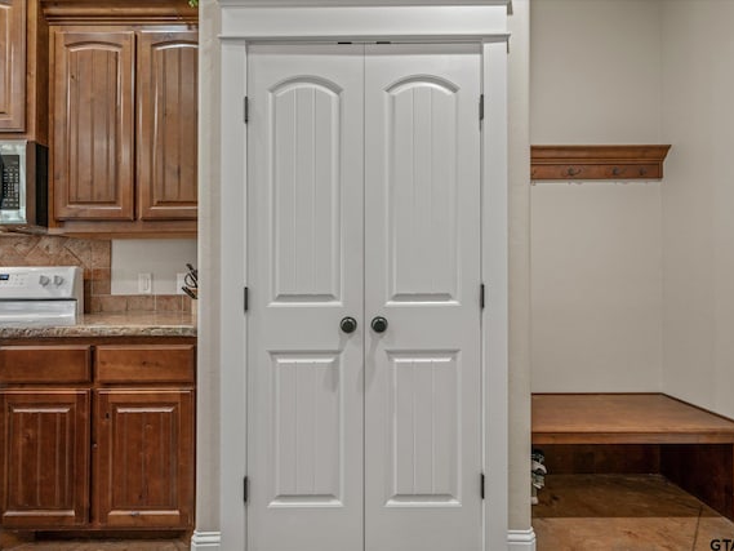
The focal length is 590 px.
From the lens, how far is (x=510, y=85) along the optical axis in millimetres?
2389

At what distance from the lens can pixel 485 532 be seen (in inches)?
91.9

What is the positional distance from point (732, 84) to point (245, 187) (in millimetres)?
2372

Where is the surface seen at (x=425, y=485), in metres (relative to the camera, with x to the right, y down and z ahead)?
(0.23, 0.83, 2.34)

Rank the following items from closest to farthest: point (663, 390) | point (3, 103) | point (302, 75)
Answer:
1. point (302, 75)
2. point (3, 103)
3. point (663, 390)

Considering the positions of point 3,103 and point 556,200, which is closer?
point 3,103

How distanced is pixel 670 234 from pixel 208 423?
2750 millimetres

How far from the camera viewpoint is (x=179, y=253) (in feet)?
10.8

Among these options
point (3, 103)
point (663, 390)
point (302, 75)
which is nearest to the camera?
point (302, 75)

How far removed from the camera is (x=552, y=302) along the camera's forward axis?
3.57 m

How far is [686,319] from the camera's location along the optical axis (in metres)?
3.30

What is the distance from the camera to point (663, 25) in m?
3.51

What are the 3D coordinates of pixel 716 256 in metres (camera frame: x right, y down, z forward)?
(1.76, -0.10, 3.02)

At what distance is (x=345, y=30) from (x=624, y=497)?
8.92 feet

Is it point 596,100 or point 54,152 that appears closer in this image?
point 54,152

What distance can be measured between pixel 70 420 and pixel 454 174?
6.23 feet

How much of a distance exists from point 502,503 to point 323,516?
0.71 m

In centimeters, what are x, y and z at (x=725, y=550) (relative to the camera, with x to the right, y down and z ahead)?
(154, 118, 258)

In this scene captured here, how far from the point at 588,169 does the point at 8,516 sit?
11.2ft

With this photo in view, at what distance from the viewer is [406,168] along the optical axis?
7.63ft

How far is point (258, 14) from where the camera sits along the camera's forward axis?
2.30m

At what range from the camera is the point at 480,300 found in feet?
7.64
